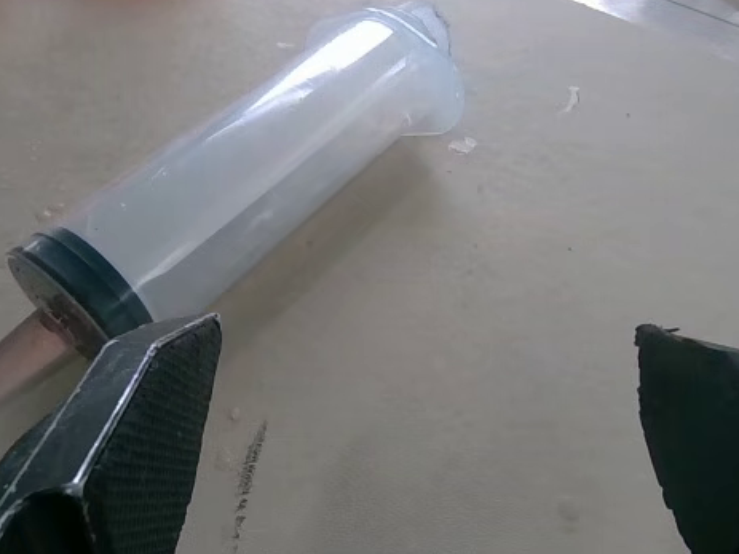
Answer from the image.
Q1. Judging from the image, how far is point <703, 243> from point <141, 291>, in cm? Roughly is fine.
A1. 17 centimeters.

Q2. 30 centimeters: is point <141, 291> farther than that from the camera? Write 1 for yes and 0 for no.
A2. 0

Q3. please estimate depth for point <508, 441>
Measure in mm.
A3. 149 millimeters.

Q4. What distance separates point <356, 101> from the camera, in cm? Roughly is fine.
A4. 19 centimeters.

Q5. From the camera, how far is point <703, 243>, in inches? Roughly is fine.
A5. 8 inches.

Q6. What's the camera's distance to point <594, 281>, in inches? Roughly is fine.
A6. 7 inches.

